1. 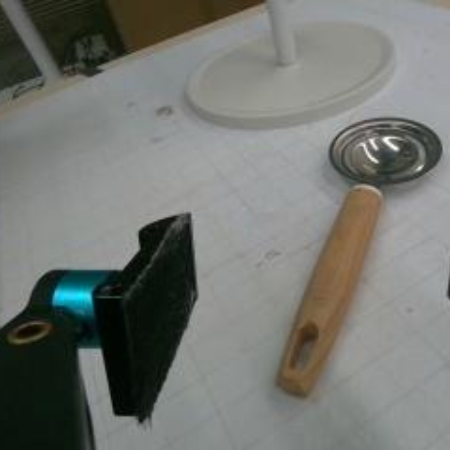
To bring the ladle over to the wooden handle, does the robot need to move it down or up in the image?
down
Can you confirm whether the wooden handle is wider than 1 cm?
Yep
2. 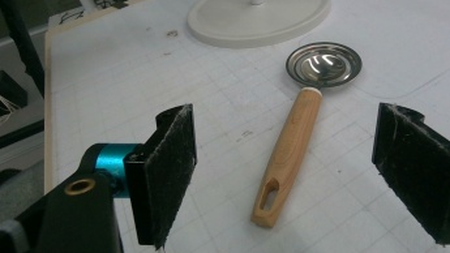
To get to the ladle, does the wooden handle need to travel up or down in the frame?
up
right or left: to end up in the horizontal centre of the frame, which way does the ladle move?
left
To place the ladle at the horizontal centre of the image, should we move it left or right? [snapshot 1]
left
